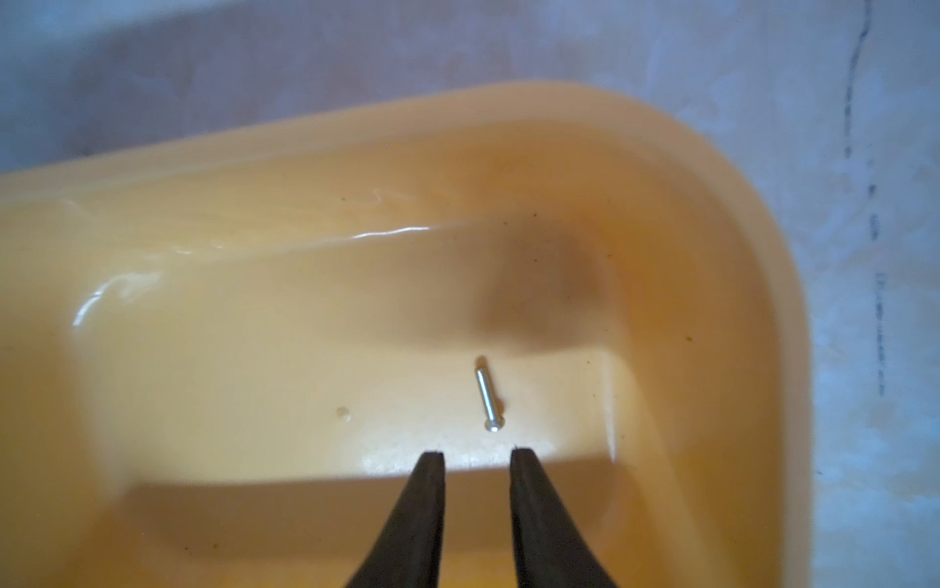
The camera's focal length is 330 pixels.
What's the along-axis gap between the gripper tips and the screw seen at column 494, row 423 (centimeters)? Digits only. 3.2
